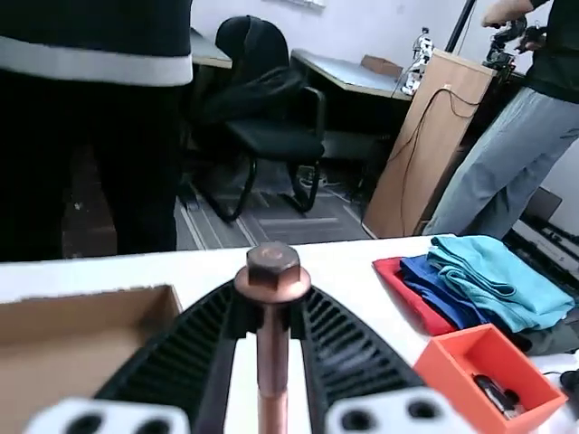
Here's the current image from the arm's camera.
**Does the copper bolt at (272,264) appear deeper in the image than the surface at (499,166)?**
No

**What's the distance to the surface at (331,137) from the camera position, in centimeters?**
I'd say 257 centimeters.

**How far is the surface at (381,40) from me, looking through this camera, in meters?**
Around 2.62 meters.

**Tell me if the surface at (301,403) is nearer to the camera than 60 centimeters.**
Yes

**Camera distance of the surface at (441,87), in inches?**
Roughly 70 inches.

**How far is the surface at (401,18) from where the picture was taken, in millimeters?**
That's 2589 millimeters.

